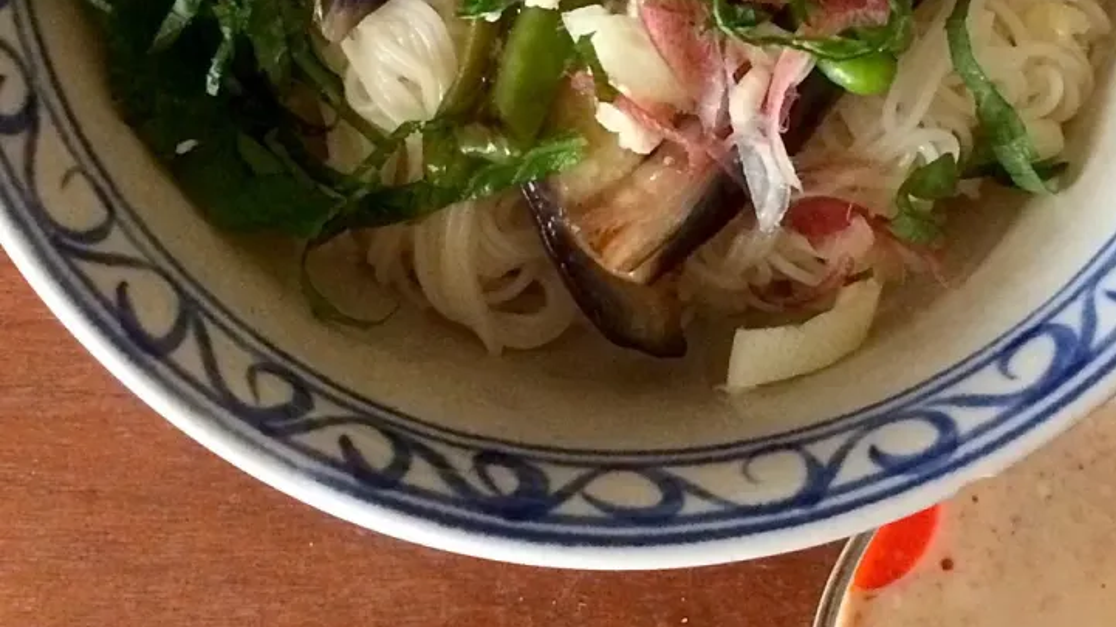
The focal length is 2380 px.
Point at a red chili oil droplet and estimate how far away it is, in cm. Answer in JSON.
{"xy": [895, 550], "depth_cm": 34.1}
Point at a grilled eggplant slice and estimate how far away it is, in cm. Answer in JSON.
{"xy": [688, 206], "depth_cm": 30.4}
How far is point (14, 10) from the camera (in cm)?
29.3
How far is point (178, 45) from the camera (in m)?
0.31
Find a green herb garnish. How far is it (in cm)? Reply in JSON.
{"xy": [257, 81], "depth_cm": 31.6}
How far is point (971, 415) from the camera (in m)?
0.29
